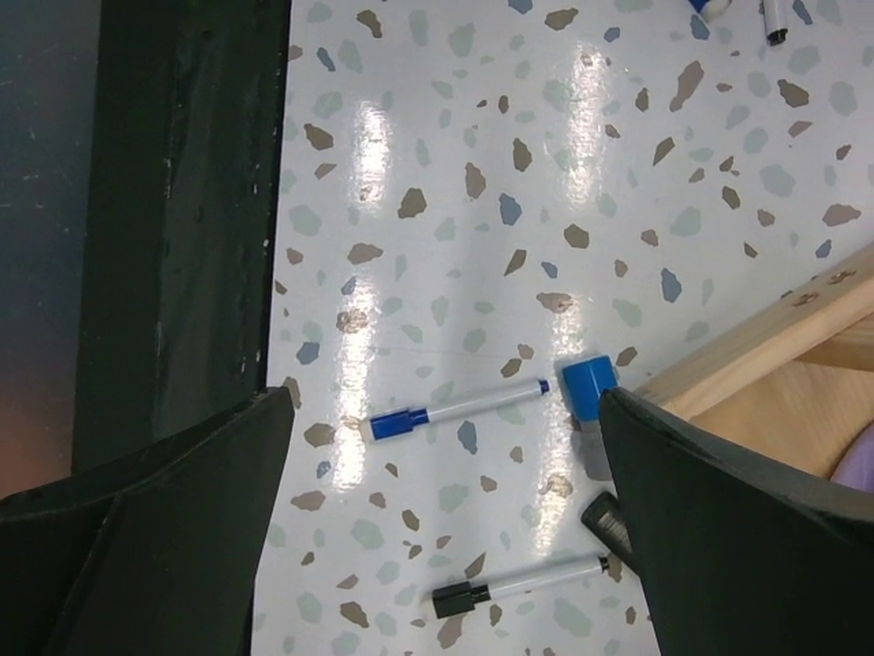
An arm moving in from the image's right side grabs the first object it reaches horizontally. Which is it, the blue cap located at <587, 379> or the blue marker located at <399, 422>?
the blue cap
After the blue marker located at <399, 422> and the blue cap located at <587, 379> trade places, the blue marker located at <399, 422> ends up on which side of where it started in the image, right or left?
right
